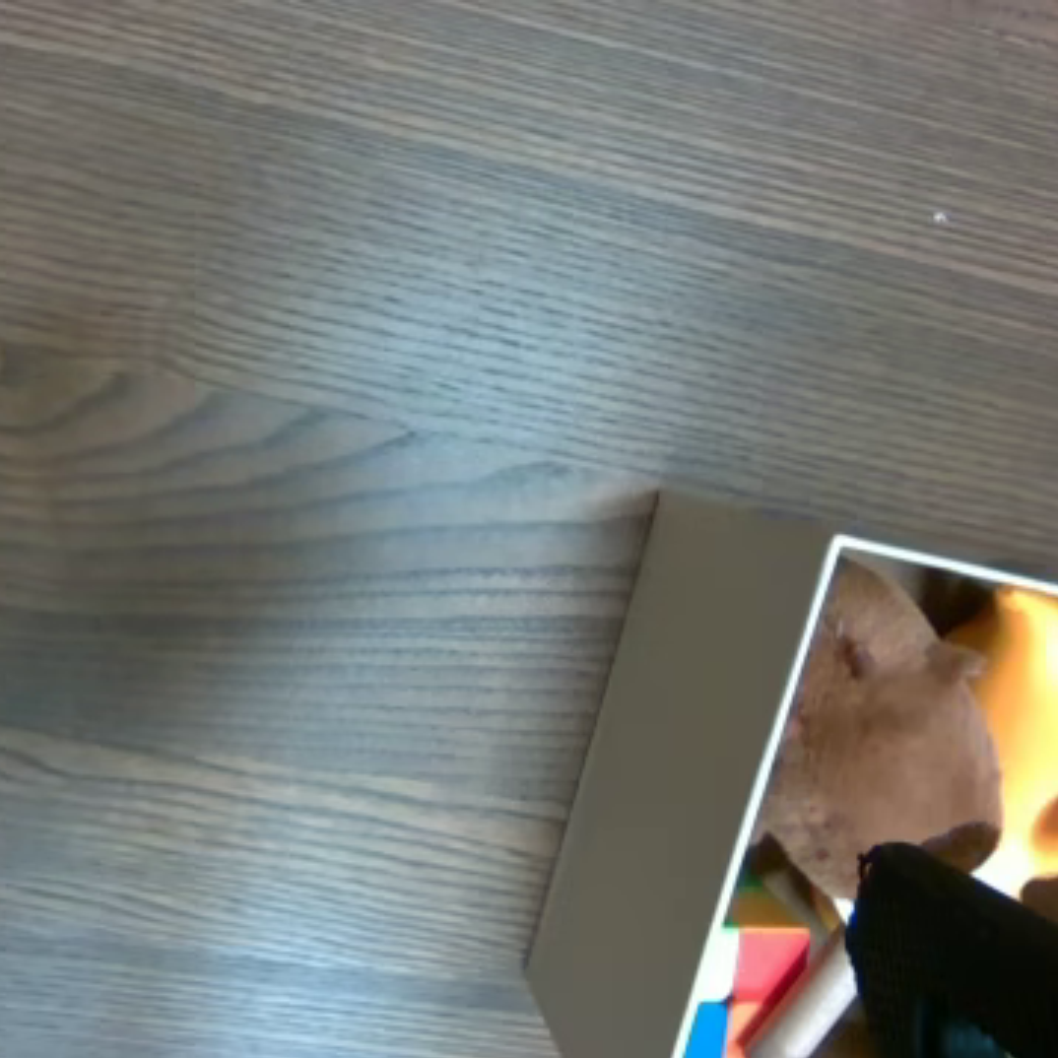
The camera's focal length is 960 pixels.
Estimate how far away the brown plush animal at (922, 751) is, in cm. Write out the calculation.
True size ≈ 5.2 cm
Opposite edges: (789, 713), (996, 773)
Size in the image = √((996 − 789)² + (773 − 713)²) = 216 px
Depth = focal length × true size / size in the image = 960 × 5.2 / 216 = 23.1 cm
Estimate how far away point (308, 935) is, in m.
0.340
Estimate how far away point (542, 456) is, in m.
0.325
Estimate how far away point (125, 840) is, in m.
0.326
